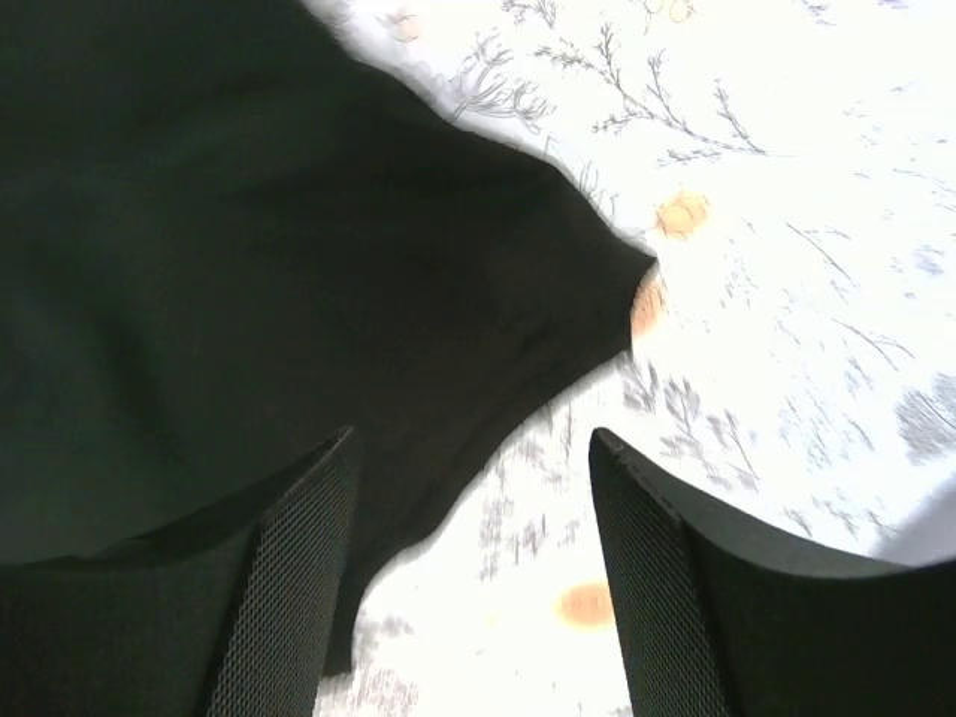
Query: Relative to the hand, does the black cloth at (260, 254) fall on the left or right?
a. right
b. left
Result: b
